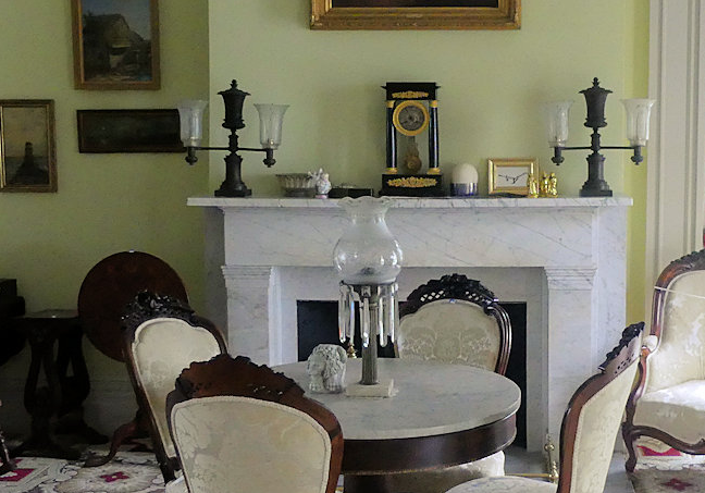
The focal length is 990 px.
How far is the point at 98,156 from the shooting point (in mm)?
5969

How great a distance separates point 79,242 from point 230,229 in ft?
3.70

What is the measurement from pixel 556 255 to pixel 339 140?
1.32 meters

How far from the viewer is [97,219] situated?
6.00 metres

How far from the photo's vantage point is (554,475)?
478 cm

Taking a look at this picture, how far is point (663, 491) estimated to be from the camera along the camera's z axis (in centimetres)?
466

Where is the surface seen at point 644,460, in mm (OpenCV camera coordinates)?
(1561, 1146, 5180)

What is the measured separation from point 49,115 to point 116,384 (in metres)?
1.62

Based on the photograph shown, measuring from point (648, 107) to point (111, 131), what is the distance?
3046 mm

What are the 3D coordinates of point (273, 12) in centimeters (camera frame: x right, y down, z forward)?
(-42, -125, 544)

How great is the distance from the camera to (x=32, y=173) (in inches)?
237

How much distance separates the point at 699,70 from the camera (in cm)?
540

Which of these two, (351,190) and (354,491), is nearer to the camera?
(354,491)

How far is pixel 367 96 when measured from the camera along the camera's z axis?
5.40m

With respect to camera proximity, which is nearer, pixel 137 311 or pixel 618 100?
pixel 137 311

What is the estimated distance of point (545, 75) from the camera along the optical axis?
5.27 metres

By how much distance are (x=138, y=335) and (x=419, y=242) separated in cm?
202

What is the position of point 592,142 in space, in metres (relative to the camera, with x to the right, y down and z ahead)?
(1.25, -0.54, 5.12)

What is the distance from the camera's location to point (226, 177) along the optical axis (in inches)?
213

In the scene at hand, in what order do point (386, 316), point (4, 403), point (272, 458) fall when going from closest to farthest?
point (272, 458)
point (386, 316)
point (4, 403)

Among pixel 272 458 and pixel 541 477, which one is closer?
pixel 272 458

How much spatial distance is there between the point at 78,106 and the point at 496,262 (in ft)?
8.58

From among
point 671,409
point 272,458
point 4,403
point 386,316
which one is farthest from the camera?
point 4,403
